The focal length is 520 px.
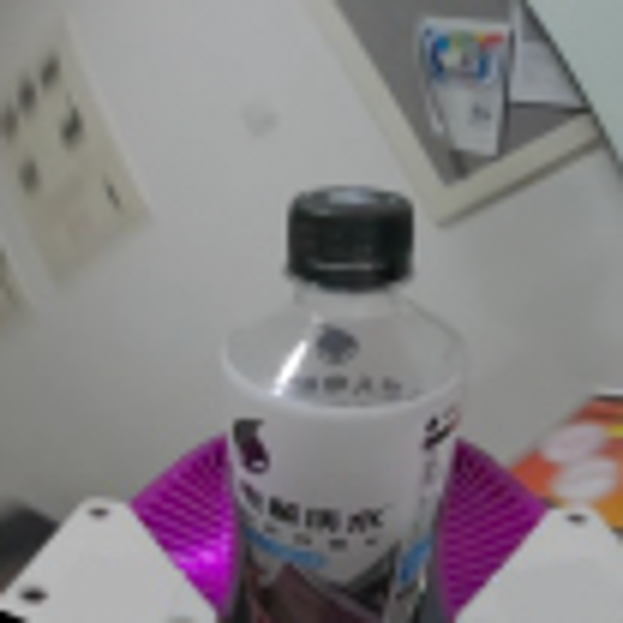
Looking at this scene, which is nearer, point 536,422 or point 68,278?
point 536,422

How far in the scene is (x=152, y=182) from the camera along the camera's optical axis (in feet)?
4.704

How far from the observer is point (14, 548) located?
157.5cm

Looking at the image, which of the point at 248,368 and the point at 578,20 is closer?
the point at 248,368

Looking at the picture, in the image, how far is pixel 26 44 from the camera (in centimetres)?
145.9

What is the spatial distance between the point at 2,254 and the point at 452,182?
5.498 ft

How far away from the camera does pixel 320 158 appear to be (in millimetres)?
1235

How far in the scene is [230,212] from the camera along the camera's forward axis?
1.373 metres

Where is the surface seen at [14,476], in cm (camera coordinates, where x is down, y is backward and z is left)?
(93.5, -236.4, 157.4)

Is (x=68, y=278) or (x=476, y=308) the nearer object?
(x=476, y=308)

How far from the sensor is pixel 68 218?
160.0cm

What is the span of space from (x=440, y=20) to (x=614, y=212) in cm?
58.3

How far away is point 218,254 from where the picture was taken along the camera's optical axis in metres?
1.428

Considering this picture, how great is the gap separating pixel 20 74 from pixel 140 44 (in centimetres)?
58.1

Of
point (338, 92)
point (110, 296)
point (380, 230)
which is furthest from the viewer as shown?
point (110, 296)

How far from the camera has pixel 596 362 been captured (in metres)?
1.141

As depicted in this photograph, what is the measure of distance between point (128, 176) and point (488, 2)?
1.095 m

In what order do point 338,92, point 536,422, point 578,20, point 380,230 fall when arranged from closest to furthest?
point 380,230 < point 578,20 < point 338,92 < point 536,422

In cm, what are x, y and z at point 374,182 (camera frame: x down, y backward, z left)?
(-30.3, -120.7, -14.8)

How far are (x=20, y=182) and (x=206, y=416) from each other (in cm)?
105.4

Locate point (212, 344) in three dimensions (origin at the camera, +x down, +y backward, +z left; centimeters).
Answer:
(10.2, -153.6, 29.2)

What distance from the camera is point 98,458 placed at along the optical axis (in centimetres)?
195.1

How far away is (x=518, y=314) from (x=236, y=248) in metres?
0.748
